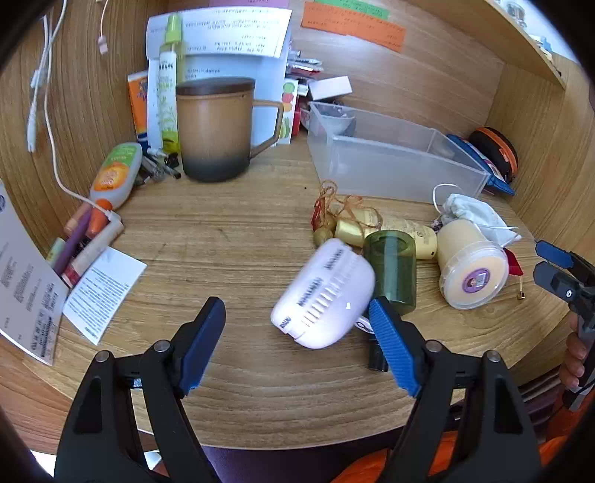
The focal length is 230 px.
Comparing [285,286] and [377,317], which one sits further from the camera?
[285,286]

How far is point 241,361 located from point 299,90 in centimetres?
35.2

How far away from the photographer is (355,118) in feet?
1.091

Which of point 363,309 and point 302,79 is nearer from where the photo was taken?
point 363,309

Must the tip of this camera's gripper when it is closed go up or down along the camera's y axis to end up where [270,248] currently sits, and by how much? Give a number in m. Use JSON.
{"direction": "up", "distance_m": 0.029}

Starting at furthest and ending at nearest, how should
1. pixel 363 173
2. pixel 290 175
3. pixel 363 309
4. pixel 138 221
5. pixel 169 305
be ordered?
1. pixel 290 175
2. pixel 363 173
3. pixel 138 221
4. pixel 169 305
5. pixel 363 309

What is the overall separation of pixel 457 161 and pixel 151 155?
493 mm

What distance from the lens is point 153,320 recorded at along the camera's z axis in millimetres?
130

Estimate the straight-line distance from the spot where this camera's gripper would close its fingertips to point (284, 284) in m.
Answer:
0.040

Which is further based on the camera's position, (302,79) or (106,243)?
(302,79)

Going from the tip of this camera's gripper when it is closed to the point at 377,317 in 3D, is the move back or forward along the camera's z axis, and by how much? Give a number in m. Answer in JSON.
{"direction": "back", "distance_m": 0.028}

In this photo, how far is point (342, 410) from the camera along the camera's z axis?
108mm

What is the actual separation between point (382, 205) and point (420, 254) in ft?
0.300

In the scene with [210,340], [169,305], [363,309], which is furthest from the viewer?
[169,305]

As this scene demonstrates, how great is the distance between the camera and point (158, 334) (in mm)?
124

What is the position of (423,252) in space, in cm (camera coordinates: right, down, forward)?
(11.8, 1.1, 19.0)

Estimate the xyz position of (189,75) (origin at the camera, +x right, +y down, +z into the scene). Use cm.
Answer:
(-15.8, -24.2, 24.0)

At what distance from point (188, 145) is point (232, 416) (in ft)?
0.802

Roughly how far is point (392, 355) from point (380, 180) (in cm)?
21.5

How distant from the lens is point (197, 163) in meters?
0.223

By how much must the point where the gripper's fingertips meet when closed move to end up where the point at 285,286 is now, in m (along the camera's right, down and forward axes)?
(-0.009, -0.001, 0.038)

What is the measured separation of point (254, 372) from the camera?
12.1cm

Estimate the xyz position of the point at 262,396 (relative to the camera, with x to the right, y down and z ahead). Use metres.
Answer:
(-0.021, 0.091, 0.111)

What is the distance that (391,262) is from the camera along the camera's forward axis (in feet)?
0.486

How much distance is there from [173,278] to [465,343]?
24.9 cm

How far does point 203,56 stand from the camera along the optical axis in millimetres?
222

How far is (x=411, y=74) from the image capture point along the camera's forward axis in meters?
0.349
